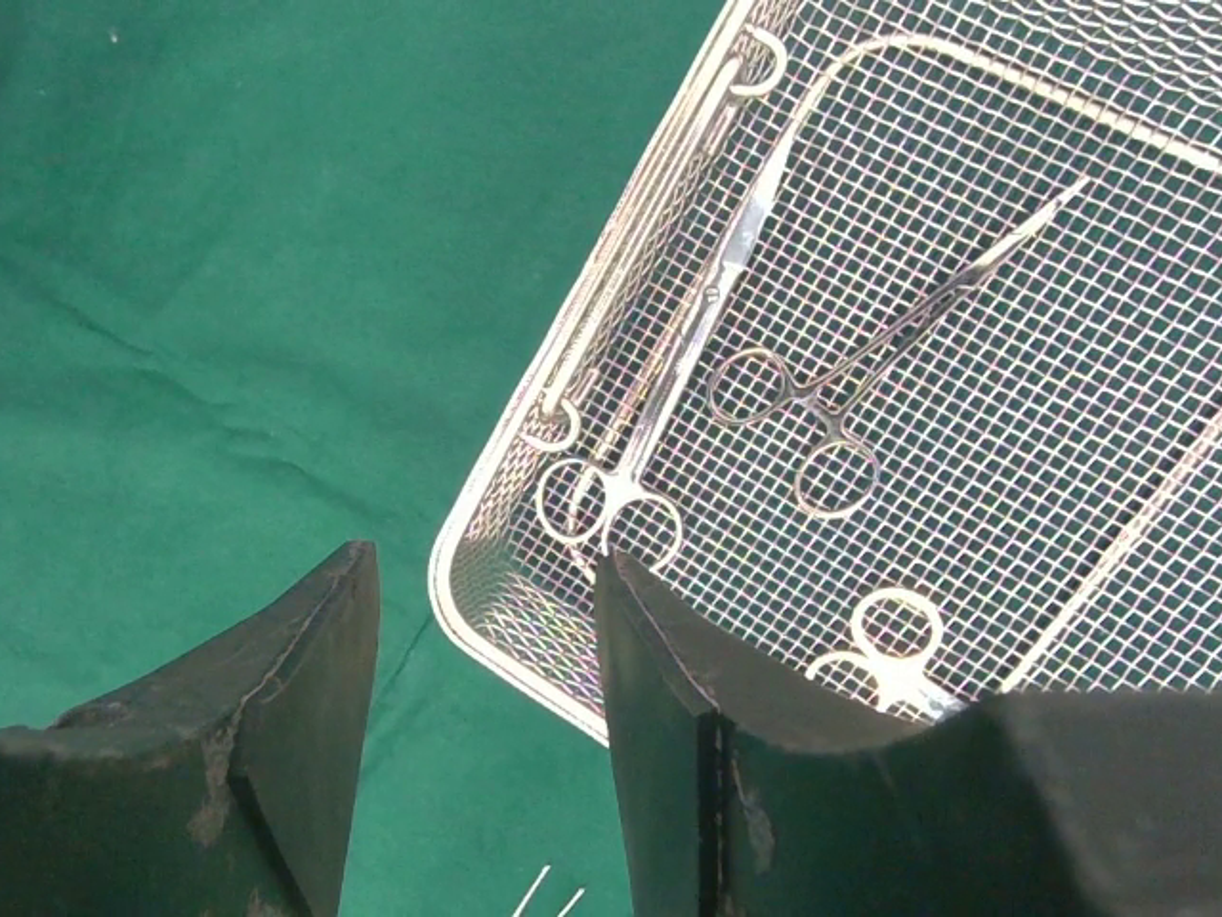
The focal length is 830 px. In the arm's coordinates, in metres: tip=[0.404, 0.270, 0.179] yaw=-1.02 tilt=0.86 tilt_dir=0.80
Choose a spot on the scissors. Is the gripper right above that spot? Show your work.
Scissors: at (905, 333)
Going straight down, the gripper lands at: (607, 500)
Gap right in the picture ≈ 0.096 m
Gap up in the picture ≈ 0.056 m
Picture right, in the arm's axes = (cos(yaw), sin(yaw)) = (cos(-1.02), sin(-1.02)) = (0.523, -0.852)
Picture up, in the arm's axes = (-sin(yaw), cos(yaw)) = (0.852, 0.523)
Move = gap right × picture right + gap up × picture up = 0.096 × (0.523, -0.852) + 0.056 × (0.852, 0.523) = (0.098, -0.053) m
Goal = tip + move = (0.404, 0.270) + (0.098, -0.053) = (0.502, 0.217) m
Distance to move = √(0.098² + (-0.053)²) = 0.111 m
Lined up (within 0.02 m)? 0.111 ≥ 0.02, so no
